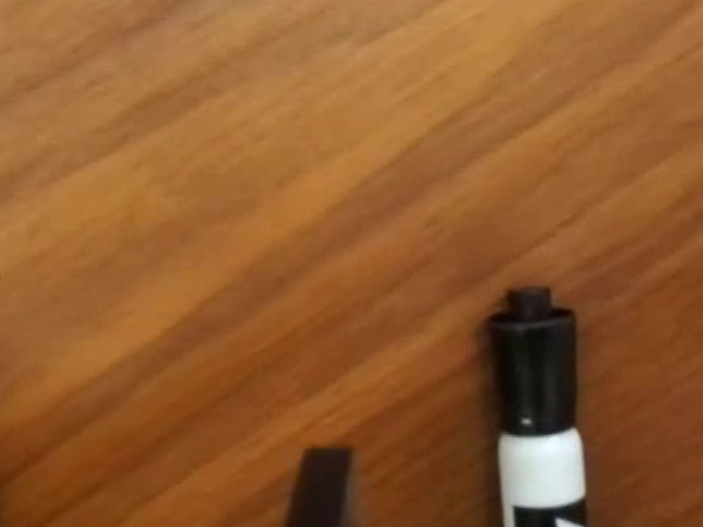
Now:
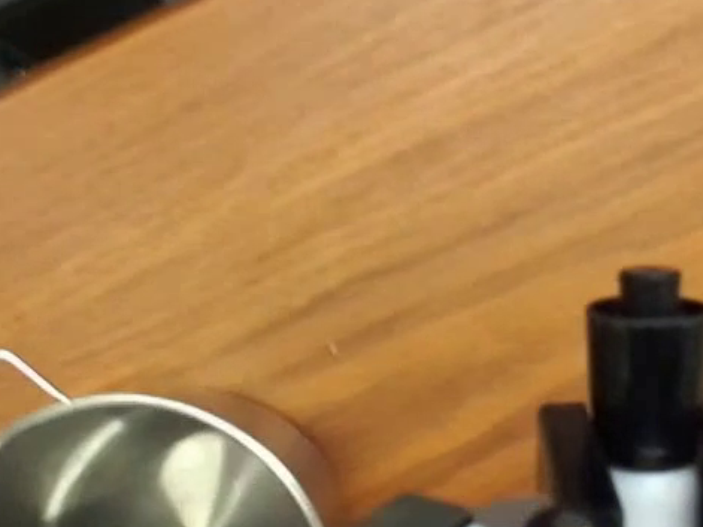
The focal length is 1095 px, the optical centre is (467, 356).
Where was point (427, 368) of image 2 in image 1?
[75, 245]
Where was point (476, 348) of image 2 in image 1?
[144, 209]
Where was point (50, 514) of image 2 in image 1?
out of view
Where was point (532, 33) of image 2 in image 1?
out of view
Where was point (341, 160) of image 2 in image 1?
out of view
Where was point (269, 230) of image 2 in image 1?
out of view
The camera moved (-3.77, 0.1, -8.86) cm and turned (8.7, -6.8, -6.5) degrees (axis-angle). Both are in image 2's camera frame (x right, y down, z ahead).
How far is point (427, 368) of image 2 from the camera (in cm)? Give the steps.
Same point in image 1: (75, 245)
Lens distortion: small
With the camera's turn undone = (75, 245) rotated by (-8.7, 6.8, 6.5) degrees = (223, 378)
Parallax in x = 223 - 427 = -204 px
Pixels from centre = 223 - 467 = -244 px
Depth = (focal length · move right - pixels from centre · move ahead) / parallax = (1095 · (-3.77) - (-244) · (-8.86)) / (-204) = (-4128.15 - 2161.84) / (-204) = -6289.99 / (-204) = 30.8 cm
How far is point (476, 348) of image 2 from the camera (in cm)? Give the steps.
Same point in image 1: (144, 209)
Lens distortion: small
With the camera's turn undone = (144, 209) rotated by (-8.7, 6.8, 6.5) degrees = (292, 351)
Parallax in x = 292 - 476 = -184 px
Pixels from centre = 292 - 467 = -175 px
Depth = (focal length · move right - pixels from centre · move ahead) / parallax = (1095 · (-3.77) - (-175) · (-8.86)) / (-184) = (-4128.15 - 1550.5) / (-184) = -5678.65 / (-184) = 30.9 cm
